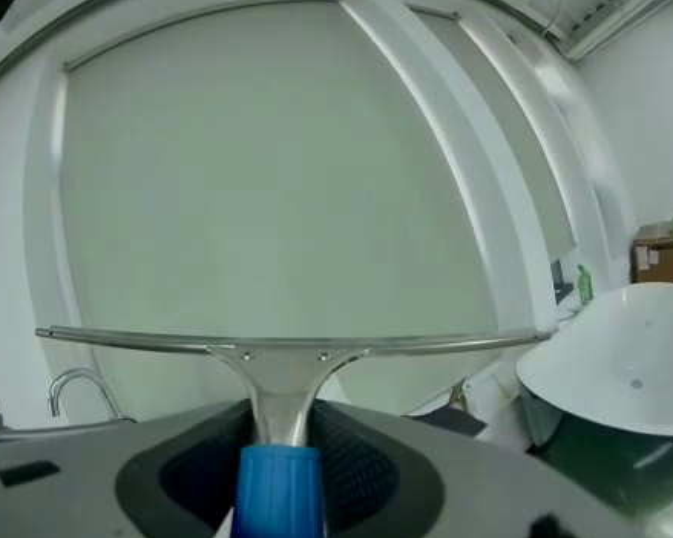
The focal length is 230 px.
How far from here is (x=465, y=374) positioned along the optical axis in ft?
3.030

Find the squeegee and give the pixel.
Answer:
(281, 508)

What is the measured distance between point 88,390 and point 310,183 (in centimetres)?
105.3

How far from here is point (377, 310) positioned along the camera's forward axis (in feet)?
2.657

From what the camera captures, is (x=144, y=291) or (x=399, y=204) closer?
(x=144, y=291)

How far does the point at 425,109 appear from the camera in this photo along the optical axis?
96.4 cm

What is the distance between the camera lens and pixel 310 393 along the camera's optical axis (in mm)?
93

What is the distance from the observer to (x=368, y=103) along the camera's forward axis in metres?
0.891

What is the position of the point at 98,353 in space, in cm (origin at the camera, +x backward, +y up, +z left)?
(-49.1, -28.2, 78.9)

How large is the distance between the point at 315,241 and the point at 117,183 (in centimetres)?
74.6

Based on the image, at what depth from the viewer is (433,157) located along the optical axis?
95.4 centimetres

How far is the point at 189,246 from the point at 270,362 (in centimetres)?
69.3

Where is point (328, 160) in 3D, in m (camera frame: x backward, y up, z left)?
(-0.806, 0.391, 0.017)

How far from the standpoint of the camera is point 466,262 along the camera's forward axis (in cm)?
95.3

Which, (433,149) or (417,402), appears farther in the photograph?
(433,149)

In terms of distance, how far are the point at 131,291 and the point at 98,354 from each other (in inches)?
10.56

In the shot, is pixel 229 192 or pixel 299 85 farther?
pixel 299 85

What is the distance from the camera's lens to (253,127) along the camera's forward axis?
73.5cm
